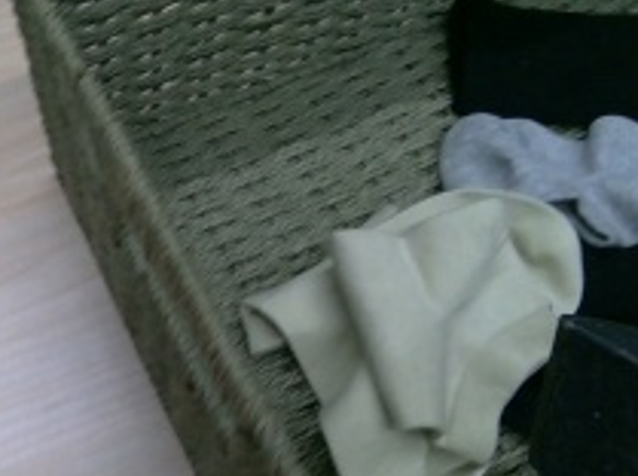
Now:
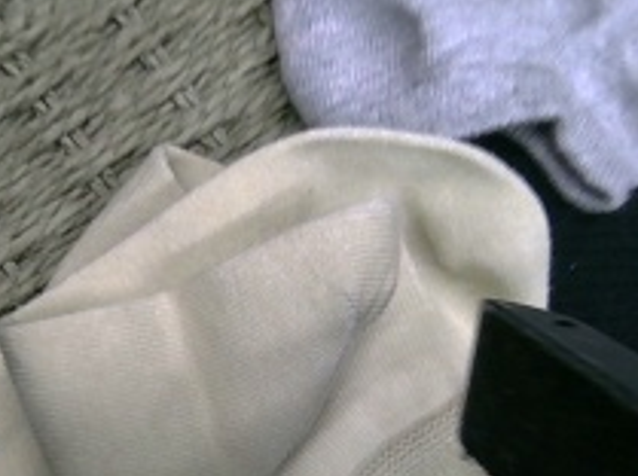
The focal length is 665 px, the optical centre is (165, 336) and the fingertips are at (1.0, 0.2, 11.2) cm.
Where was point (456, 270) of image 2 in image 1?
[535, 258]
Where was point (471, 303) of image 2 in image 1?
[543, 273]
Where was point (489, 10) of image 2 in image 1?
[542, 163]
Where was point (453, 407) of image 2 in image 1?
[537, 315]
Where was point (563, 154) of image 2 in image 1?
[581, 216]
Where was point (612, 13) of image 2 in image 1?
[600, 172]
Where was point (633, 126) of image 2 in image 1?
[619, 217]
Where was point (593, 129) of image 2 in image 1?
[597, 211]
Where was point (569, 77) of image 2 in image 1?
[583, 191]
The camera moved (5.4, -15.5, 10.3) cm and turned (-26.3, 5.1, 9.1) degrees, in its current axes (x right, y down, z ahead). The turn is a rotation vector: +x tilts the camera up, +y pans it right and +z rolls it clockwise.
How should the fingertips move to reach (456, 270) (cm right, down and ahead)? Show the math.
Same point in image 1: (535, 258)
Lens distortion: small
With the camera's turn undone = (535, 258) rotated by (26.3, -5.1, -9.1) degrees = (480, -149)
Disparity in y = -149 - 270 = -419 px
Pixels from centre = -149 - 336 = -485 px
Depth = (focal length × move down - pixels from centre × move ahead) / disparity = (665 × (-15.5) - (-485) × 10.3) / (-419) = (-10307.5 - (-4995.5)) / (-419) = -5312 / (-419) = 12.7 cm
Right of the camera = (x - centre x) × depth / focal length = (456 - 165) × 12.7 / 665 = 5.6 cm
Down from the camera = (y - centre y) × depth / focal length = (270 - 336) × 12.7 / 665 = -1.3 cm
Offset = (right, down, depth) - fingertips = (5.6, -1.3, 12.7) - (1.0, 0.2, 11.2) = (4.6, -1.5, 1.5) cm
Between the fingers? no
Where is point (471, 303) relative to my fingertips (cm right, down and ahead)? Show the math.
Same point in image 1: (543, 273)
Lens distortion: small
With the camera's turn undone = (543, 273) rotated by (26.3, -5.1, -9.1) degrees = (487, -130)
Disparity in y = -130 - 303 = -433 px
Pixels from centre = -130 - 336 = -466 px
Depth = (focal length × move down - pixels from centre × move ahead) / disparity = (665 × (-15.5) - (-466) × 10.3) / (-433) = (-10307.5 - (-4799.8)) / (-433) = -5507.7 / (-433) = 12.7 cm
Right of the camera = (x - centre x) × depth / focal length = (471 - 165) × 12.7 / 665 = 5.8 cm
Down from the camera = (y - centre y) × depth / focal length = (303 - 336) × 12.7 / 665 = -0.6 cm
Offset = (right, down, depth) - fingertips = (5.8, -0.6, 12.7) - (1.0, 0.2, 11.2) = (4.8, -0.8, 1.5) cm
Between the fingers? no
